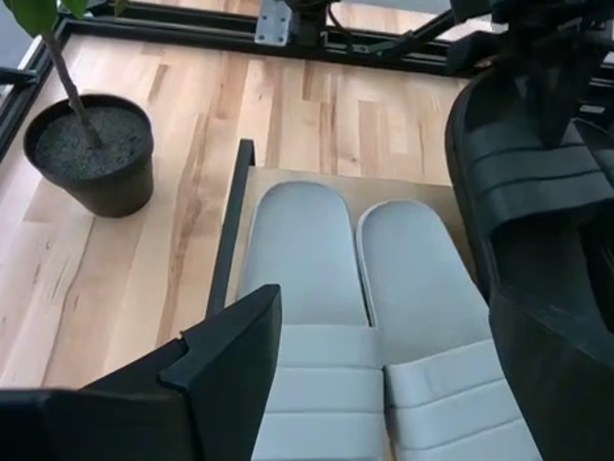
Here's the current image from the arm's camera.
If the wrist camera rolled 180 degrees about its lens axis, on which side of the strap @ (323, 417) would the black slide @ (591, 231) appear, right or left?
left

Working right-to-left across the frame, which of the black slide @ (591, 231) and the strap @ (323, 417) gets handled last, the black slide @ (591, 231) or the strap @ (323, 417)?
the strap

